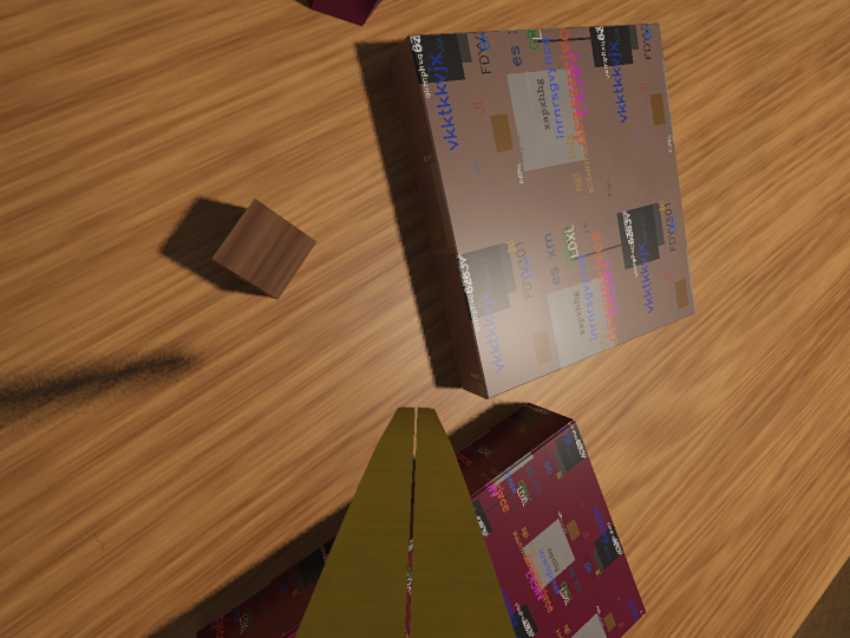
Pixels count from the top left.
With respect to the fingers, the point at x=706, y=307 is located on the right.
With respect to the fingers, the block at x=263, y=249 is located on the left.
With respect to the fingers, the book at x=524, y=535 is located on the right.
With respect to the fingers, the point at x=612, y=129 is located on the right.
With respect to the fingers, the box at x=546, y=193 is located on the right.
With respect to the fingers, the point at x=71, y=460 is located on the left.
